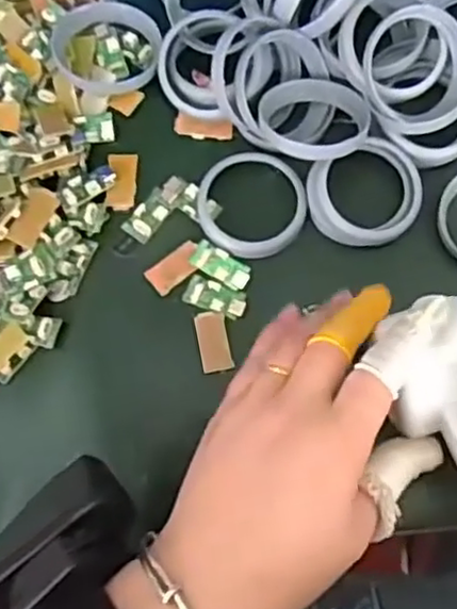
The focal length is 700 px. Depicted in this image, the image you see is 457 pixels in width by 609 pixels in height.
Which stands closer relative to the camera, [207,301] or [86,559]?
[86,559]

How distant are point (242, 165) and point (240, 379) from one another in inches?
5.24

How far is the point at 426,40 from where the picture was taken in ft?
1.237

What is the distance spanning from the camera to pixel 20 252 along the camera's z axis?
38.1 centimetres

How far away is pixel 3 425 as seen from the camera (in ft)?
1.212

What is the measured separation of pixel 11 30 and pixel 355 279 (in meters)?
0.247

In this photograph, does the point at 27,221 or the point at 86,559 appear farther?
the point at 27,221

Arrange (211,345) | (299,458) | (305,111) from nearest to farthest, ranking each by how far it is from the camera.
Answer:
1. (299,458)
2. (211,345)
3. (305,111)

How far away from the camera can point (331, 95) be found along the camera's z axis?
384mm

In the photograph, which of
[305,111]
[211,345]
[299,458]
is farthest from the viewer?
[305,111]

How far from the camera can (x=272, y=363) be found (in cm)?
31.3

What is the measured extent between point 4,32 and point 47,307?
17.0cm

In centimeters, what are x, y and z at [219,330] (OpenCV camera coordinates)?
(-0.4, 1.4, 37.0)

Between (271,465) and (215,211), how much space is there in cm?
16.4

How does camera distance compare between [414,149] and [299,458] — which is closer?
[299,458]

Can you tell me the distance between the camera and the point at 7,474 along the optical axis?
0.365 metres

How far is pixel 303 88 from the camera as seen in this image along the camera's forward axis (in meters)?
0.386

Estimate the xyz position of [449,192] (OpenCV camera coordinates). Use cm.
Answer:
(12.2, -6.2, 37.8)

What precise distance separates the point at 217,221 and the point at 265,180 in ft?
0.120

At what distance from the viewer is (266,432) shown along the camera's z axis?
0.280 meters

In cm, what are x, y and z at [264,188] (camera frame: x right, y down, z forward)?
(2.1, -6.4, 38.9)

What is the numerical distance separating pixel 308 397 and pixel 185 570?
8.0 centimetres

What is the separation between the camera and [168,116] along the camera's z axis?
15.84 inches
